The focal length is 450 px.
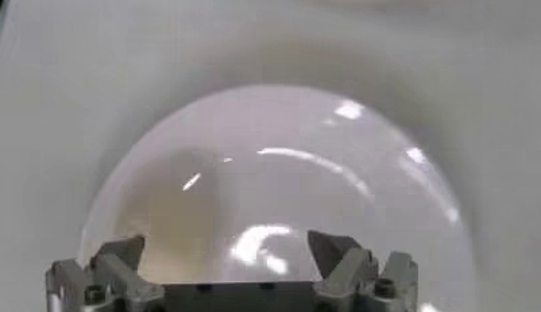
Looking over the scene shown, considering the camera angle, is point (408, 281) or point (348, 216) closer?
point (408, 281)

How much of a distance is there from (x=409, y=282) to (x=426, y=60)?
0.912ft

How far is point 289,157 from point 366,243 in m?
0.095

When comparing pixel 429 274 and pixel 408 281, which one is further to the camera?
pixel 429 274

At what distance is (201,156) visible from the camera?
1.162 ft

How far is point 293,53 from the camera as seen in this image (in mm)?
387

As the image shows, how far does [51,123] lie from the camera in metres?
0.355

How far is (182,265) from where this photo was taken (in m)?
0.357

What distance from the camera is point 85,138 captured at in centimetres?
35.8

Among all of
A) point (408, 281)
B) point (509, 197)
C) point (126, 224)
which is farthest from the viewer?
point (509, 197)

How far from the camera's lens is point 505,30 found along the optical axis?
0.414 metres

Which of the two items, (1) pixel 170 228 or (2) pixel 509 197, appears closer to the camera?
(1) pixel 170 228

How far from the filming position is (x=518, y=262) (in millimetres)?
402

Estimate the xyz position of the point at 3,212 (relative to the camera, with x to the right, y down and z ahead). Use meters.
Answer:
(-0.222, 0.047, 0.345)

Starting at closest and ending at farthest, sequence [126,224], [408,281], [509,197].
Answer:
[408,281] < [126,224] < [509,197]

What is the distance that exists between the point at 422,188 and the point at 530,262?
0.395ft

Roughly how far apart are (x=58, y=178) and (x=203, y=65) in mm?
155

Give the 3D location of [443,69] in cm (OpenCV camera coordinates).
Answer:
(14.8, -7.5, 40.4)

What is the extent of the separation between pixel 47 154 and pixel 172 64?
13.0cm

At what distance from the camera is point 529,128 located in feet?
1.347

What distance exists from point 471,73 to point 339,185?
0.508ft

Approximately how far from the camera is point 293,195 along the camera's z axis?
1.223 ft

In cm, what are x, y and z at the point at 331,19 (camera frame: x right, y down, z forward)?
(5.1, -11.9, 39.4)
